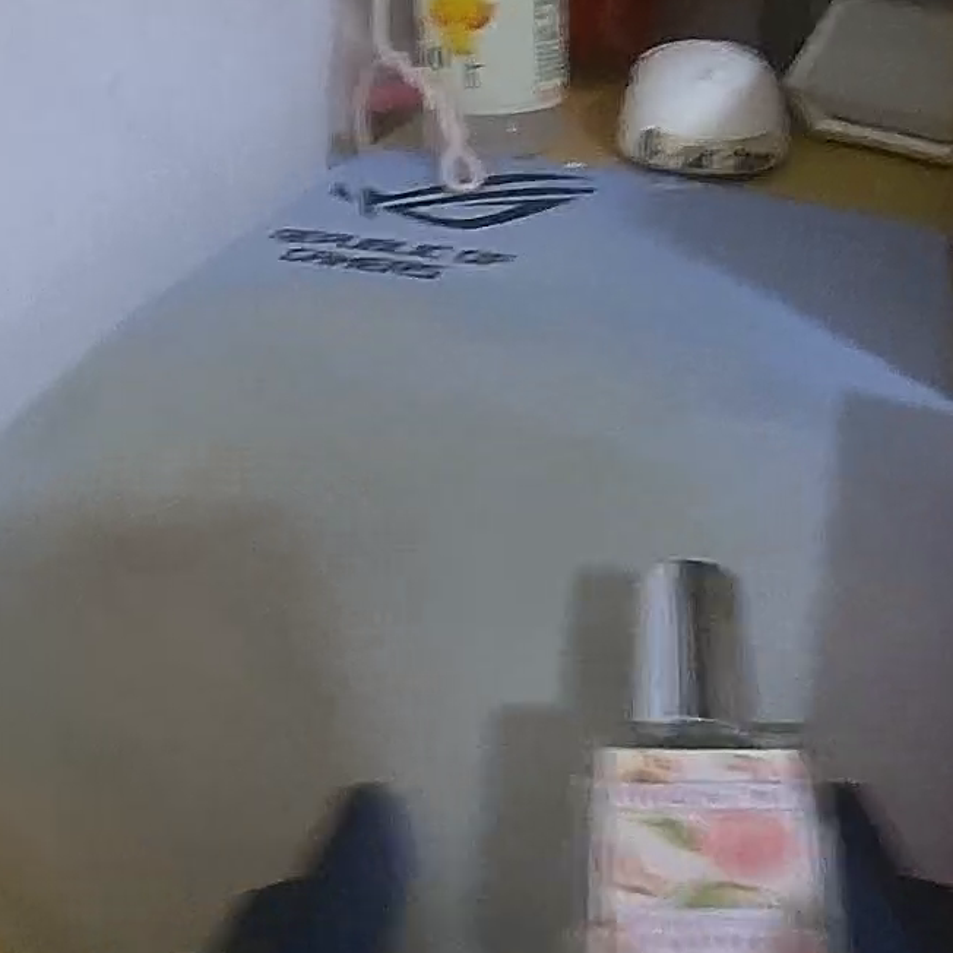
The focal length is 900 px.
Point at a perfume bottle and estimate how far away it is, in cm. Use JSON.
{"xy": [709, 934], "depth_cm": 9.8}
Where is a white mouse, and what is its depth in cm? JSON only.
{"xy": [702, 103], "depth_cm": 29.3}
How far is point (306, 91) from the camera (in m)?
0.335
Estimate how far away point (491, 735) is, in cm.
14.2
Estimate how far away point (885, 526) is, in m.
0.174
